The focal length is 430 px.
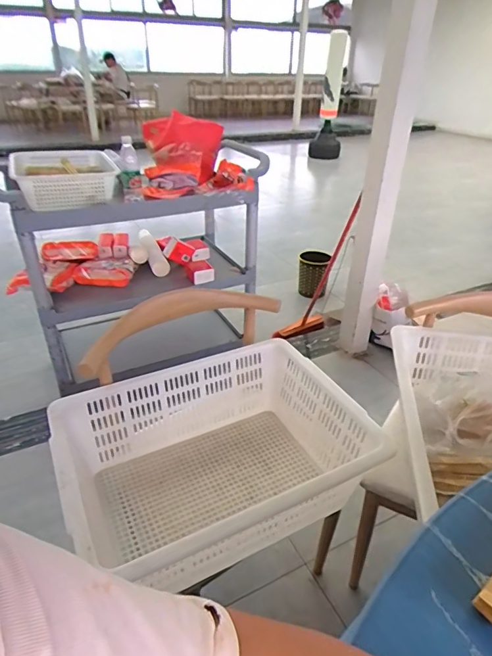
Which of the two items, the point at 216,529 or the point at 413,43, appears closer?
the point at 216,529

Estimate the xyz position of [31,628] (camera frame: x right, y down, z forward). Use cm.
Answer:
(-10.7, 14.9, 21.4)

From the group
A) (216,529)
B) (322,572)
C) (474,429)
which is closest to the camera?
(216,529)

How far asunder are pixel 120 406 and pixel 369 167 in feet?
4.372

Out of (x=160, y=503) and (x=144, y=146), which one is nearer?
(x=160, y=503)

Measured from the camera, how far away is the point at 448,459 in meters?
0.928

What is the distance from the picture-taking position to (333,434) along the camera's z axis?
88.9 centimetres

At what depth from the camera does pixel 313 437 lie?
3.159 ft

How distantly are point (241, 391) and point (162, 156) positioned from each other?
1229 mm

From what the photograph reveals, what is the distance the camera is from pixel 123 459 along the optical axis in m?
0.958

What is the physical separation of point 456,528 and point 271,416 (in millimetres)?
632

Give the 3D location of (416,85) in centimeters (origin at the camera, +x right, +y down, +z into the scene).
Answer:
(58.2, -82.9, 146.7)

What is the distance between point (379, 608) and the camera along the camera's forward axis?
1.332 feet

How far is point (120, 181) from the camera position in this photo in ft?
5.212

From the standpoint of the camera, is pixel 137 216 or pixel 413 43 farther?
pixel 137 216

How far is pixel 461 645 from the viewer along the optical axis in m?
0.380

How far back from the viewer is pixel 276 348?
1.016 meters

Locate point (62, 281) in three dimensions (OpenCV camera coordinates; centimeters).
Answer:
(-77.2, -19.5, 181.3)

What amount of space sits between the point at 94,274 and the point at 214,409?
107.9cm

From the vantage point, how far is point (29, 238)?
156.6 cm

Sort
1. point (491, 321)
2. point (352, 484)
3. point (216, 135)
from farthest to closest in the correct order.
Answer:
point (216, 135), point (491, 321), point (352, 484)

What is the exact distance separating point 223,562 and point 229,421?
0.358 metres

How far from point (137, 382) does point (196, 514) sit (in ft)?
0.959
